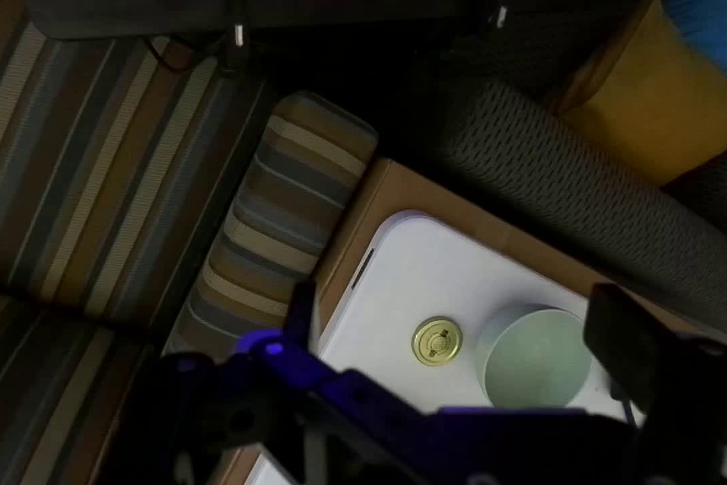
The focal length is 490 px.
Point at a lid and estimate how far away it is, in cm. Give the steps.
Position in the image: (438, 341)
Edge pixels: (436, 316), (436, 366)
Apparent size = 366 - 316 = 50 px
Real size ≈ 6.8 cm
Distance from the camera = focal length * real size / apparent size = 490 * 6.8 / 50 = 66.6 cm
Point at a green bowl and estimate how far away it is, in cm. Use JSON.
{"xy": [538, 360], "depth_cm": 66.5}
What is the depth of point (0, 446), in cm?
58.3
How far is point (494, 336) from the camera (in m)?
0.627
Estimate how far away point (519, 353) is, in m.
0.663
